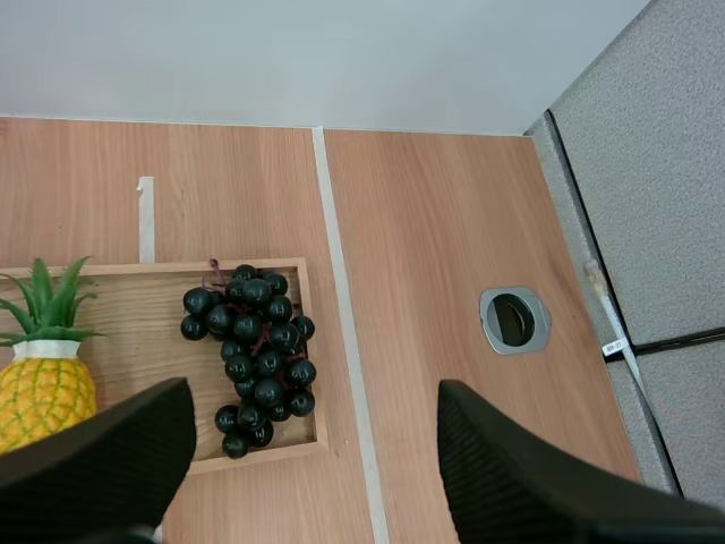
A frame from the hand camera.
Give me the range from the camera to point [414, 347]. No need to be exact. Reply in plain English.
The distance from the camera to point [414, 347] is 16 inches.
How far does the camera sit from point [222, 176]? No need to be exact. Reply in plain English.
The z-distance from the camera to point [222, 176] is 16 inches.
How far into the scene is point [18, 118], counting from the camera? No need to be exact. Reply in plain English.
In this image, the depth of point [18, 118] is roughly 15 inches.
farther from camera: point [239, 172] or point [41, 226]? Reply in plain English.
For point [239, 172] versus point [41, 226], the deeper object is point [239, 172].
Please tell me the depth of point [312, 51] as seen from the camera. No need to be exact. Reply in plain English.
The range from the camera to point [312, 51] is 14 inches.
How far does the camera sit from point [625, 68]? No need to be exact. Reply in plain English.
The depth of point [625, 68] is 16 inches.
